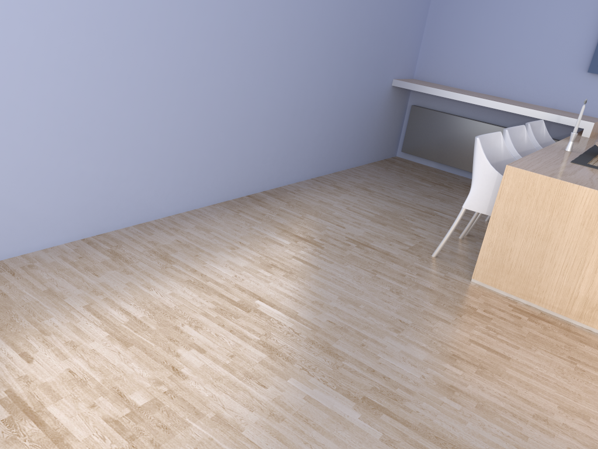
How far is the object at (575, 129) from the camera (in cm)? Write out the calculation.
Edges: (585, 100), (568, 151)
Physical size ≈ 35.8 cm
Size in pixels = √((585 - 568)² + (151 - 100)²) = 54 px
Focal length ≈ 520 px
Distance = focal length × physical size / size in pixels = 520 × 35.8 / 54 = 344.7 cm
